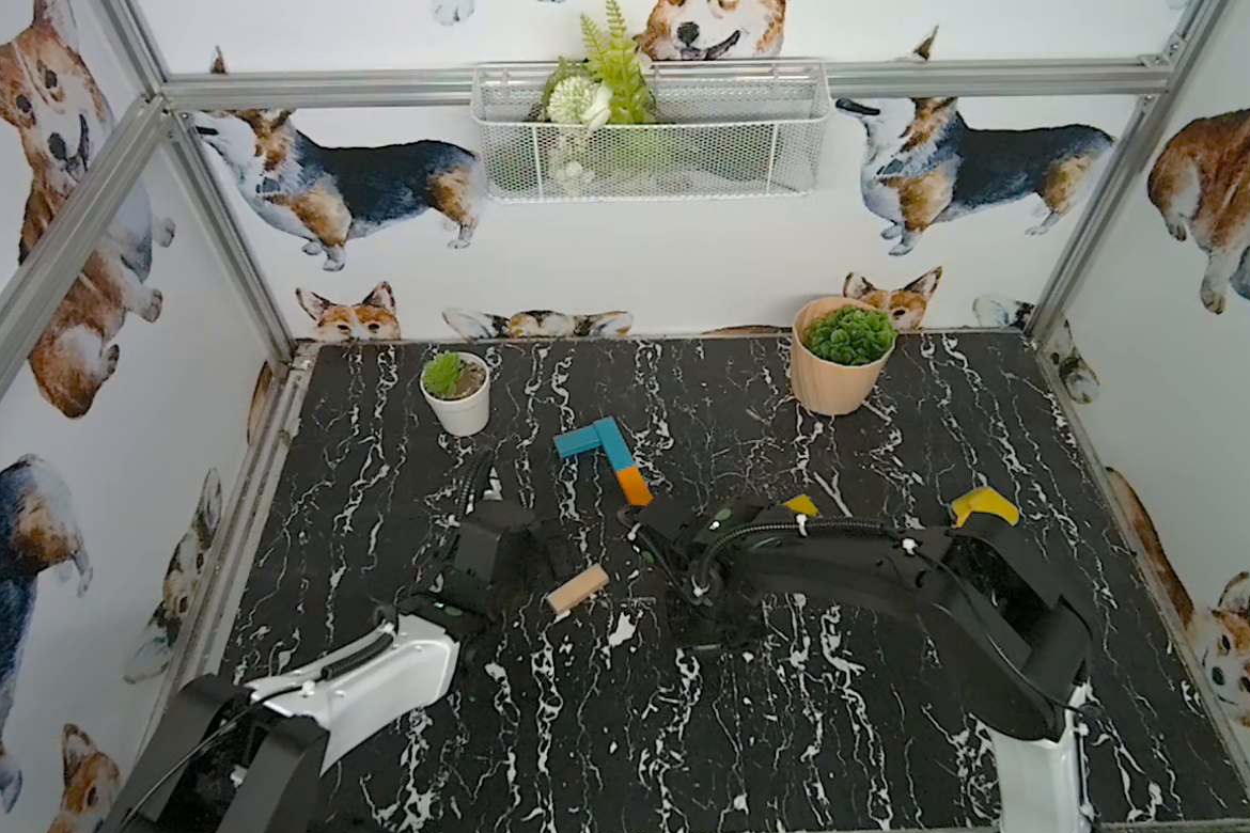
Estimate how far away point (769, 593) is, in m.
0.655
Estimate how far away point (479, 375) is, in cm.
109.8
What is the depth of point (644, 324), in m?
1.268
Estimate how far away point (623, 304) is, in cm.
124.4
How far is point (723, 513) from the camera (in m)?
0.710
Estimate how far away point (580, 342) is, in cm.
126.3
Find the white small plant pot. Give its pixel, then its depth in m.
(457, 386), 1.069 m
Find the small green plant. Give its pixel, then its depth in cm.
(442, 378), 106.0 cm
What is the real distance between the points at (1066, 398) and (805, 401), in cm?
43.1
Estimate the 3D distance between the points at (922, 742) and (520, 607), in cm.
47.3
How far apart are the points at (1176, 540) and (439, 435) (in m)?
0.987
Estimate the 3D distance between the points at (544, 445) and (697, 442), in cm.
21.4
